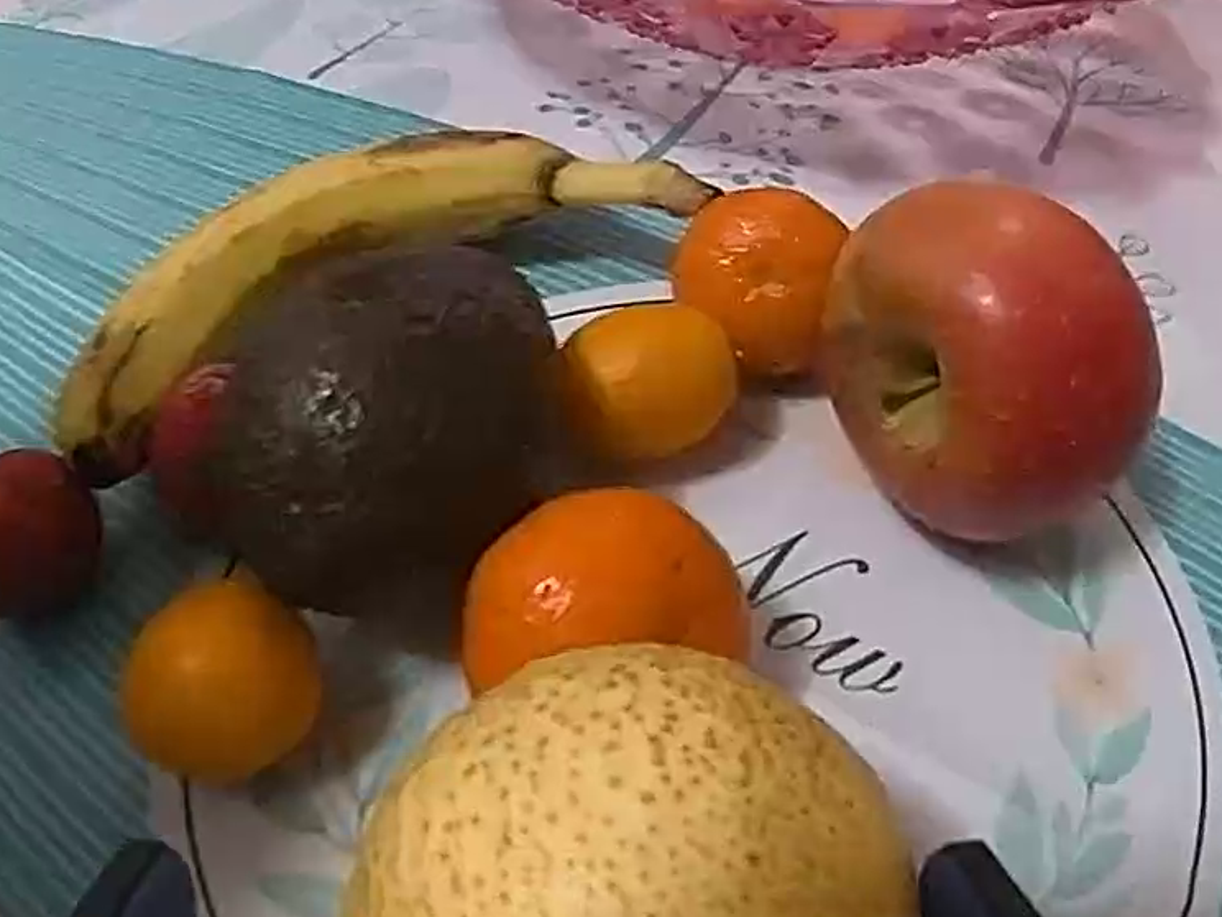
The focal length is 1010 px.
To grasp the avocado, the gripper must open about 5.6 cm.
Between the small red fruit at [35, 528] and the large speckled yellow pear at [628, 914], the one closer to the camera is the large speckled yellow pear.
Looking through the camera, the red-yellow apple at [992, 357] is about 14.6 cm away.
